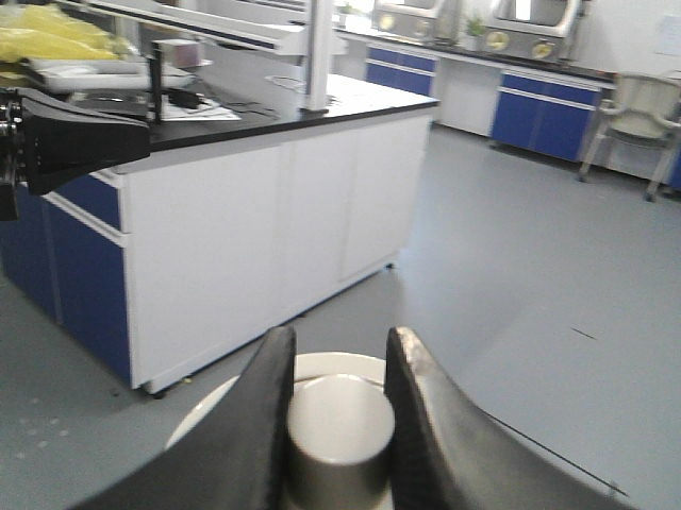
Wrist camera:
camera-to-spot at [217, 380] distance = 1.64 m
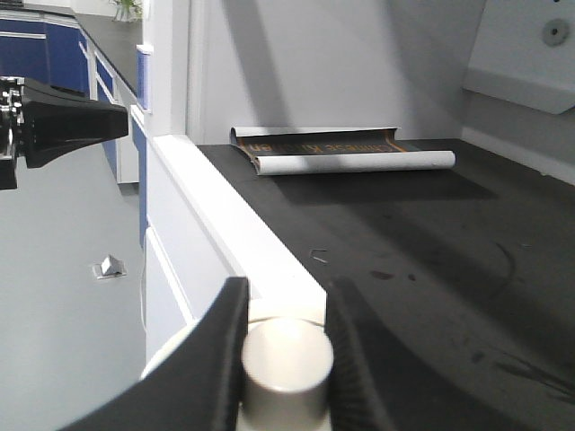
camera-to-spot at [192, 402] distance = 0.07 m
